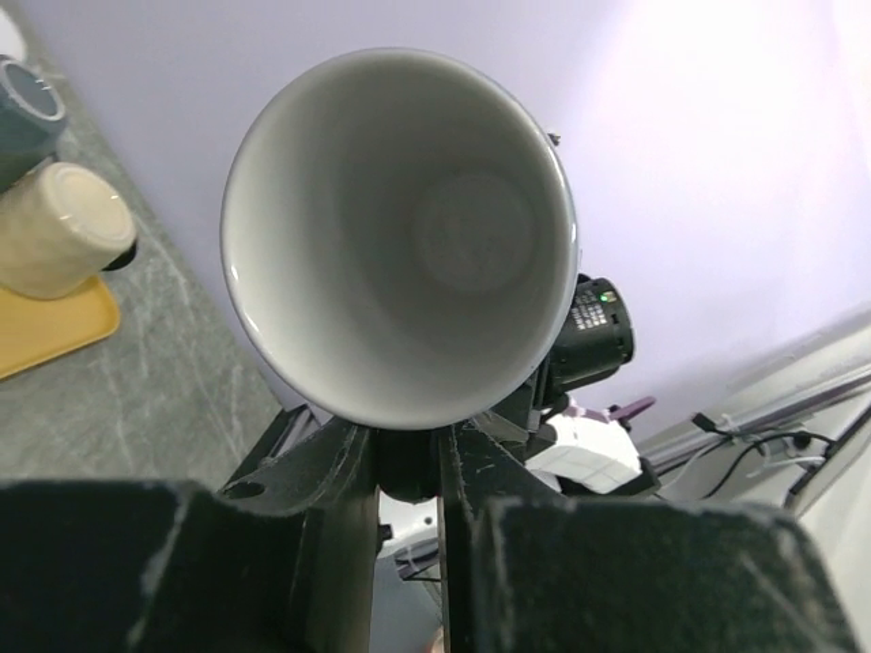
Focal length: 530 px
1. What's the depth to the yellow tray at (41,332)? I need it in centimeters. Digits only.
43.6
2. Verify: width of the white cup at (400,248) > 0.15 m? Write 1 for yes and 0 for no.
0
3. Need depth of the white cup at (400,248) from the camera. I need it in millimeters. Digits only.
150
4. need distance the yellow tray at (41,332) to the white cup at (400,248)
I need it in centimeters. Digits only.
42.7
